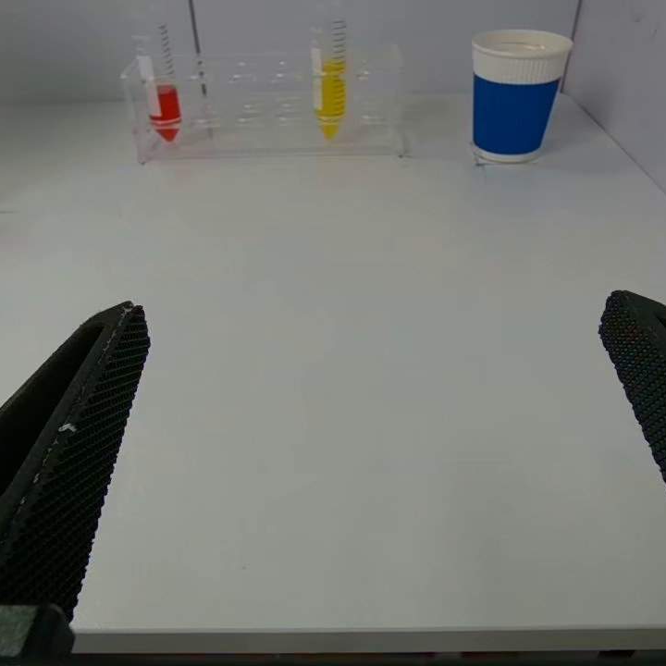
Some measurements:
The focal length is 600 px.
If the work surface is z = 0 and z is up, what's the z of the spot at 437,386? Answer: around 0mm
